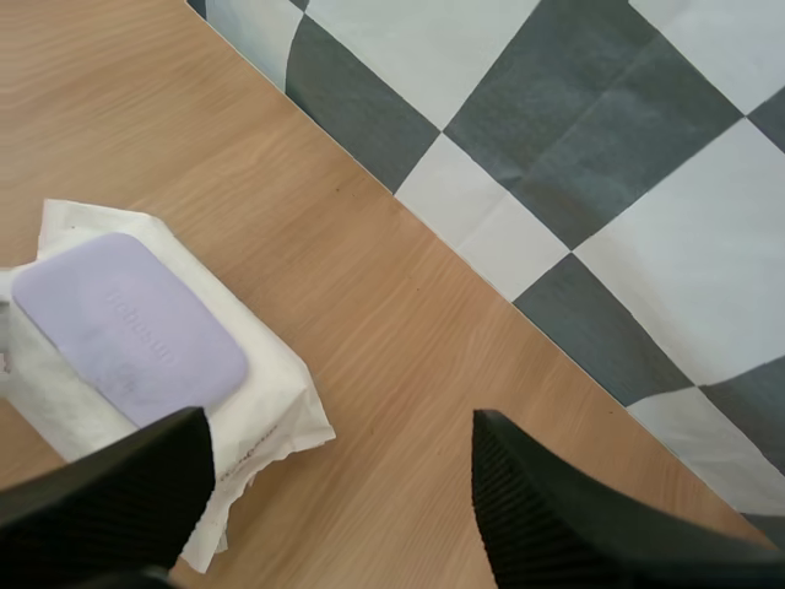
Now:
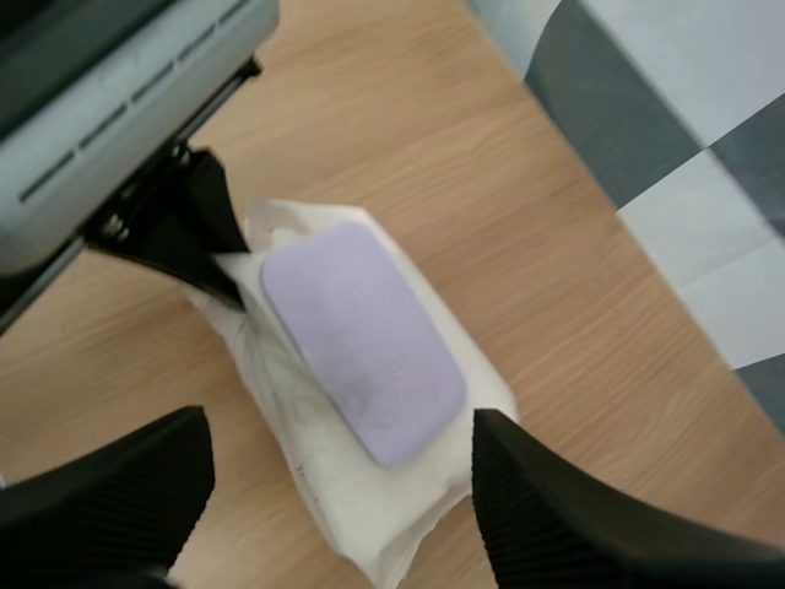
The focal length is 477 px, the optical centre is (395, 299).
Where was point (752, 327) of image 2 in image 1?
[512, 264]
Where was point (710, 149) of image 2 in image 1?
[444, 133]
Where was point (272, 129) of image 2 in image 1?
[39, 177]
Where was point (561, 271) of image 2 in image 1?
[356, 255]
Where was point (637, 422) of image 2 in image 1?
[446, 363]
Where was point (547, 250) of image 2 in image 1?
[341, 240]
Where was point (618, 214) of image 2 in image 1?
[395, 196]
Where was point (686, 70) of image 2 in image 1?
[409, 72]
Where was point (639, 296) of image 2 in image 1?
[426, 261]
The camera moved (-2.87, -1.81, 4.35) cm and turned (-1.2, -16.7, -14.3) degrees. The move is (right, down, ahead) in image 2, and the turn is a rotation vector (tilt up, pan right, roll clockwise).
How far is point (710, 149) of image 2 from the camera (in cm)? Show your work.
Match in image 1: (444, 133)
Lens distortion: small
Corrected for the turn = (444, 133) rotated by (1.2, 16.7, 14.3) degrees = (639, 144)
Parallax in x = 639 − 710 = -71 px
Pixels from centre = 639 − 395 = 244 px
Depth = (focal length × move right − pixels from centre × move ahead) ÷ parallax = (477 × (-2.87) − 244 × 4.35) ÷ (-71) = (-1368.99 − 1061.4) ÷ (-71) = -2430.39 ÷ (-71) = 34.2 cm
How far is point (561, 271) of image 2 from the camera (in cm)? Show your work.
Match in image 1: (356, 255)
Lens distortion: small
Corrected for the turn = (356, 255) rotated by (1.2, 16.7, 14.3) degrees = (509, 253)
Parallax in x = 509 − 561 = -52 px
Pixels from centre = 509 − 395 = 114 px
Depth = (focal length × move right − pixels from centre × move ahead) ÷ parallax = (477 × (-2.87) − 114 × 4.35) ÷ (-52) = (-1368.99 − 495.9) ÷ (-52) = -1864.89 ÷ (-52) = 35.9 cm
